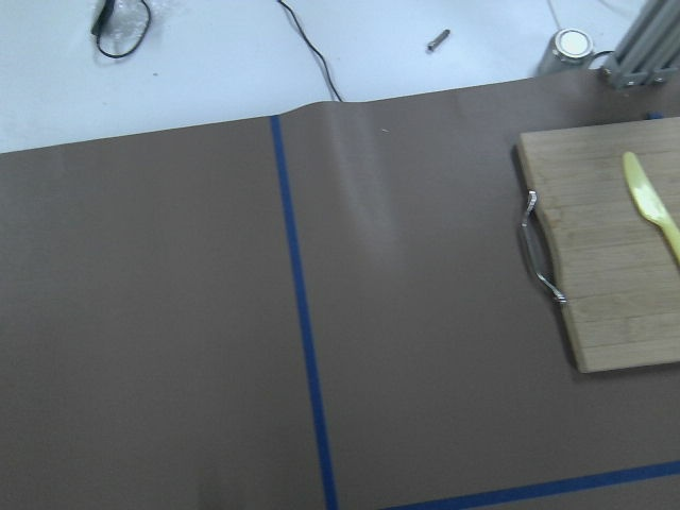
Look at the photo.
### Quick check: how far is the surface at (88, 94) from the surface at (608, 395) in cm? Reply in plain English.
Straight-line distance, the surface at (88, 94) to the surface at (608, 395): 72.1 cm.

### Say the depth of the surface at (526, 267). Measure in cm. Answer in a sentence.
The range from the camera to the surface at (526, 267) is 47.9 cm.

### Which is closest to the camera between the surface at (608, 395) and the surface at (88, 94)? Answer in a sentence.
When the surface at (608, 395) and the surface at (88, 94) are compared by distance to the camera, the closer is the surface at (608, 395).

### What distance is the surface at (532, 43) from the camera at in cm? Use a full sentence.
The camera's distance to the surface at (532, 43) comes out to 68.6 cm.

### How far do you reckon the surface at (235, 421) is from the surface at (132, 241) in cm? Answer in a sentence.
The surface at (235, 421) and the surface at (132, 241) sit about 20.7 cm from each other.

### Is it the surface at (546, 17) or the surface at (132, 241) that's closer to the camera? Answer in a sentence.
Measured from the camera, the closer of the surface at (546, 17) and the surface at (132, 241) is the surface at (132, 241).

